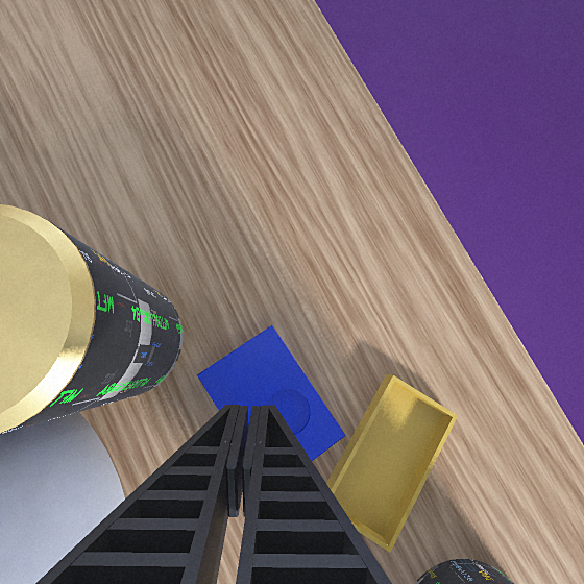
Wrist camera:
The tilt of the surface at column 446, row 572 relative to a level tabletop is 88°.
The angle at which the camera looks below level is 79°.
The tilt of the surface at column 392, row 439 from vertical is 90°.
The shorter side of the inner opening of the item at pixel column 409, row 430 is 38 millimetres.
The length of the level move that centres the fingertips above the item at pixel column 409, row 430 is 82 millimetres.
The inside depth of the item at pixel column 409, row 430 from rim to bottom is 11 millimetres.
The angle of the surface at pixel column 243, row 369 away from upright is 90°.
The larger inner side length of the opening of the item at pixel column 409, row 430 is 76 millimetres.
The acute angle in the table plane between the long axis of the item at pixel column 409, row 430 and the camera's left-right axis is 58°.
